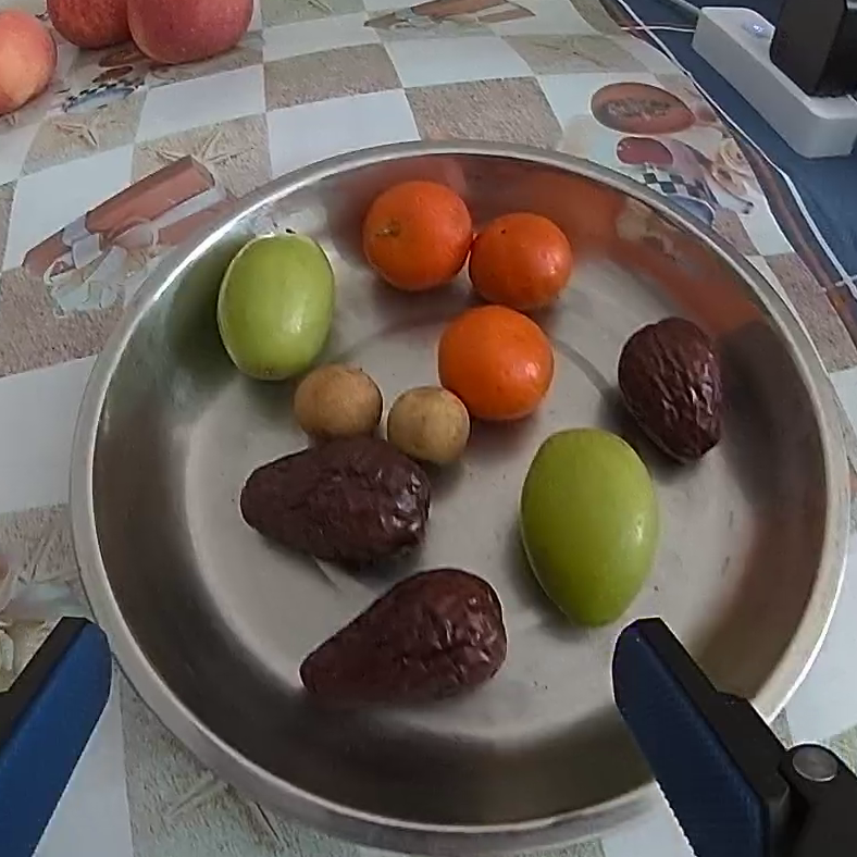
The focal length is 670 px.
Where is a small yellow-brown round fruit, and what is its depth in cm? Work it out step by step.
Location: (429, 423)
Edges: (390, 409), (468, 437)
Size in pixels = sqrt((468 - 390)^2 + (437 - 409)^2) = 83 px
Physical size ≈ 2.4 cm
Distance = focal length * physical size / size in pixels = 670 * 2.4 / 83 = 19.4 cm
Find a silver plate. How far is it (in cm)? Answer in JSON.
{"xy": [211, 615], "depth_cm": 18.8}
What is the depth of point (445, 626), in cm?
15.5
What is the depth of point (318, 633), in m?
0.187
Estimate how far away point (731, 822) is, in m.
0.063
